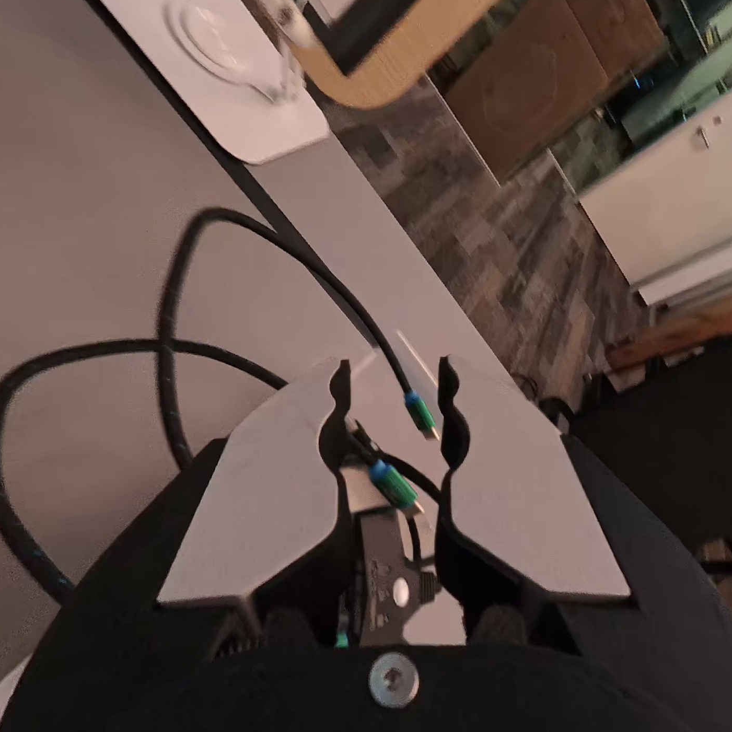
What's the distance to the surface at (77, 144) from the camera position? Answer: 333 mm.
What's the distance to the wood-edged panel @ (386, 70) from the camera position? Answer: 315 mm.
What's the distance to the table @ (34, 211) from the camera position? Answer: 300 mm.
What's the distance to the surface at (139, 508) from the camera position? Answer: 274 mm.
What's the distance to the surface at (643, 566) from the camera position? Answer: 61 mm.
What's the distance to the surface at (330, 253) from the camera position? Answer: 454 mm.
